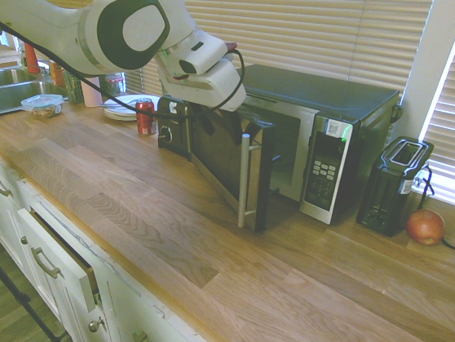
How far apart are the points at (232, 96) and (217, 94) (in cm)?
3.1
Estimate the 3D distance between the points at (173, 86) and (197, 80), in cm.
9.5
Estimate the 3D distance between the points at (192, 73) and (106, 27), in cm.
15.2
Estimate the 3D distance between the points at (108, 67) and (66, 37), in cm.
8.1
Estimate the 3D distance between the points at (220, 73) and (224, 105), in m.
0.061
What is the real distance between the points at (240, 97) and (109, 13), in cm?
22.2
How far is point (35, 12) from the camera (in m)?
0.432
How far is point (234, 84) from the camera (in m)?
0.498
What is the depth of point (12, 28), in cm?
41.9
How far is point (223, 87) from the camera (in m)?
0.488
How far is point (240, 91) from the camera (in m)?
0.508
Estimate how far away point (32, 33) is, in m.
0.436
